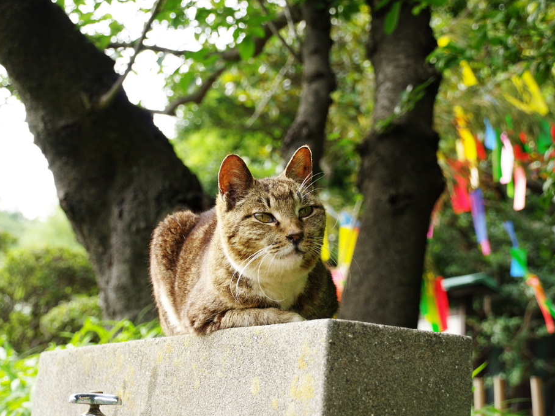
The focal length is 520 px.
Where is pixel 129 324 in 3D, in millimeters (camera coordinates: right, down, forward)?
(-869, 685, 3050)

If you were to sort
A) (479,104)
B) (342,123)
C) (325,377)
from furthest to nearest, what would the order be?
1. (342,123)
2. (479,104)
3. (325,377)

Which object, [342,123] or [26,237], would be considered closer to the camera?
[342,123]

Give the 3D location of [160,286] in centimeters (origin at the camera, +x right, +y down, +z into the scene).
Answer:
(-53, 35, 235)

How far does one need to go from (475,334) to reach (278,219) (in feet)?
31.9

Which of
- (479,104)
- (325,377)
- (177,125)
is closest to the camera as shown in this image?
(325,377)

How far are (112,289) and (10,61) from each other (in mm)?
1531

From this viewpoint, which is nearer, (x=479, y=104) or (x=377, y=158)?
(x=377, y=158)

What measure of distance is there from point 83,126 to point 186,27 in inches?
43.4

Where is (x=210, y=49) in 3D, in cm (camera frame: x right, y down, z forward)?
(-51, -122, 396)

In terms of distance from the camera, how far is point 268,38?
467 centimetres

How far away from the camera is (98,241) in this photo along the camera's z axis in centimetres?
348

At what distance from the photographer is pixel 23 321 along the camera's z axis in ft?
26.4

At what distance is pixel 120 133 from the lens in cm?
338

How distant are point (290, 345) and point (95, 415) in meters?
0.80

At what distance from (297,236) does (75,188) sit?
7.28 feet

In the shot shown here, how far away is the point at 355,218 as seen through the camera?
5612mm

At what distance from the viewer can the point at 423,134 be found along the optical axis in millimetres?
3430

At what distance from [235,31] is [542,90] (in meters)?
7.70

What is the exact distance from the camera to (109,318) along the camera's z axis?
11.5ft

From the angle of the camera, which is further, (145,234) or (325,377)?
(145,234)

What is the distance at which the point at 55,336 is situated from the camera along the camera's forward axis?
293 inches

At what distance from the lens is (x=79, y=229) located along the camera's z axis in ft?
11.6
